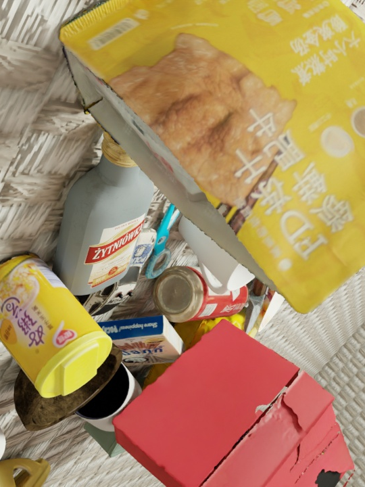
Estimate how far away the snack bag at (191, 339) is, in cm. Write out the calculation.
Opposite edges: (144, 378), (246, 318)
Physical span ~ 18.2 cm
Apparent span = sqrt((246 - 144)**2 + (378 - 318)**2) = 118 px
Focal length ~ 620 px
Depth = focal length * physical span / apparent span = 620 * 18.2 / 118 = 95.6 cm
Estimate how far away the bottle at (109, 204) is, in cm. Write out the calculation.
Opposite edges: (125, 152), (75, 295)
Physical span ~ 12.3 cm
Apparent span = sqrt((125 - 75)**2 + (295 - 152)**2) = 151 px
Depth = focal length * physical span / apparent span = 620 * 12.3 / 151 = 50.5 cm
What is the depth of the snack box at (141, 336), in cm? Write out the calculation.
Opposite edges: (98, 323), (183, 350)
Physical span ~ 11.0 cm
Apparent span = sqrt((183 - 98)**2 + (350 - 323)**2) = 89 px
Depth = focal length * physical span / apparent span = 620 * 11.0 / 89 = 76.6 cm
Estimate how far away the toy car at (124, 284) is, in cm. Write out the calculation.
Opposite edges: (156, 233), (85, 309)
Physical span ~ 10.2 cm
Apparent span = sqrt((156 - 85)**2 + (309 - 233)**2) = 104 px
Depth = focal length * physical span / apparent span = 620 * 10.2 / 104 = 60.8 cm
